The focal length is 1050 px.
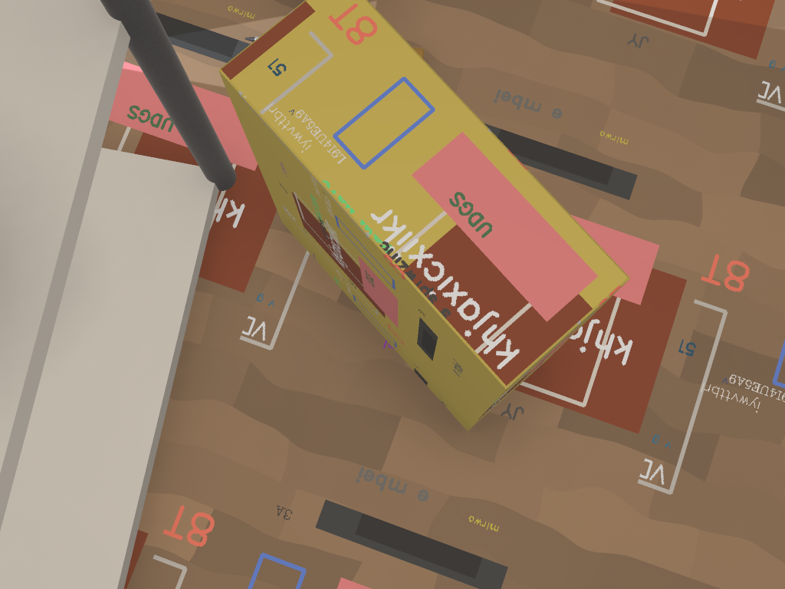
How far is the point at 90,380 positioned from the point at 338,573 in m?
0.169

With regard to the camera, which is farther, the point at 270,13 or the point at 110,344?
the point at 270,13

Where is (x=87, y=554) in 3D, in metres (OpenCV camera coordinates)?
(-0.160, 0.136, 0.548)

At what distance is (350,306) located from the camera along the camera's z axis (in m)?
0.587

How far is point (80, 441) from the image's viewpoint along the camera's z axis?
0.560m

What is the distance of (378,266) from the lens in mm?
406

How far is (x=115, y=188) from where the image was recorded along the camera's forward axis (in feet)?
1.926

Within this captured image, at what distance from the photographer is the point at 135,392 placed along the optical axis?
0.564 m

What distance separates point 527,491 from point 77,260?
0.277m

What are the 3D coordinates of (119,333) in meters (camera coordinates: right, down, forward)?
(-0.149, 0.021, 0.571)

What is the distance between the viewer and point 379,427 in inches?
22.60

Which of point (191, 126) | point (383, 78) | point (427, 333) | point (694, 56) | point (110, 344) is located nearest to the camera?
point (383, 78)

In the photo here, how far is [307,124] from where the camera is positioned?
15.02 inches

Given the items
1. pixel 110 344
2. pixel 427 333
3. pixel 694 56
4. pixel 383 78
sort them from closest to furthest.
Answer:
pixel 383 78 → pixel 427 333 → pixel 110 344 → pixel 694 56

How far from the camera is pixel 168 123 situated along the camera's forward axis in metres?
0.609

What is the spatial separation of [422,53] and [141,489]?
0.953ft

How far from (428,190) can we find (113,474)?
0.904ft

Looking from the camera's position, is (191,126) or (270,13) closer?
(191,126)

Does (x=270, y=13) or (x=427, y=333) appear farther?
(x=270, y=13)

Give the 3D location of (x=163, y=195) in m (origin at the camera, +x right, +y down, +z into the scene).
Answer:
(-0.128, -0.055, 0.586)

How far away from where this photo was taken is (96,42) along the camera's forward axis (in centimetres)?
38.9

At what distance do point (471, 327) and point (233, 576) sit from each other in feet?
0.863

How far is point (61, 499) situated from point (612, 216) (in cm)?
33.9
